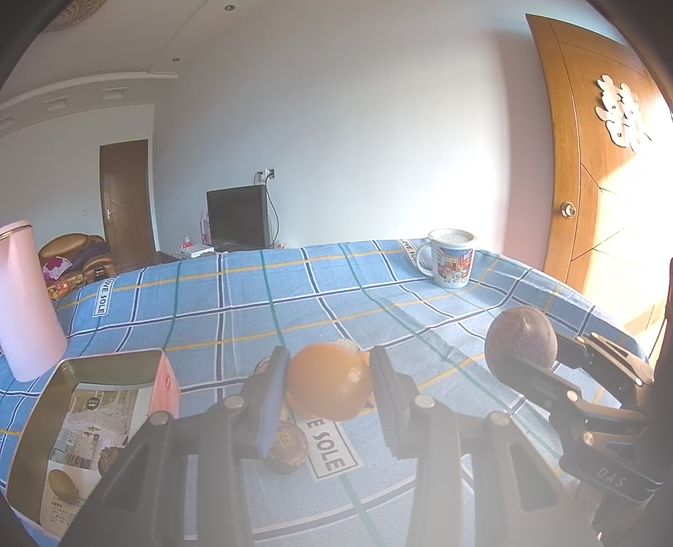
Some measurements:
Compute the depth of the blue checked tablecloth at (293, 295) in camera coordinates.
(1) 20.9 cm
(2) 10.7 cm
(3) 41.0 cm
(3)

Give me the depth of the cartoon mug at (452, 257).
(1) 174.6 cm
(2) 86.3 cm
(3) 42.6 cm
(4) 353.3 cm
(3)

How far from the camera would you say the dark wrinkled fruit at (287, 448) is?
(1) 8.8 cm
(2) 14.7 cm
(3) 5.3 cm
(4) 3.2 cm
(2)

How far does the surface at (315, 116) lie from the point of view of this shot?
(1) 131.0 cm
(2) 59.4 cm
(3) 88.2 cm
(1)

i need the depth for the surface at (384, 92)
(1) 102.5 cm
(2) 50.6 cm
(1)

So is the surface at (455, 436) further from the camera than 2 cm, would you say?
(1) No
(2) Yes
(2)

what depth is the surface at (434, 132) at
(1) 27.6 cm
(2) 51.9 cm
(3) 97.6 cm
(3)

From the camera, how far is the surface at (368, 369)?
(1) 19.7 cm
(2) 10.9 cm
(2)

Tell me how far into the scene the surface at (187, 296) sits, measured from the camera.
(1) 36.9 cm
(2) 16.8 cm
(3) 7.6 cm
(1)

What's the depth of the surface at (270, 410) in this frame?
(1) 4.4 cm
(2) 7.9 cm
(2)

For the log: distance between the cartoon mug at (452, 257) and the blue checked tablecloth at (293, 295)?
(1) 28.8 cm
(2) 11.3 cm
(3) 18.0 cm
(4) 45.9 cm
(1)

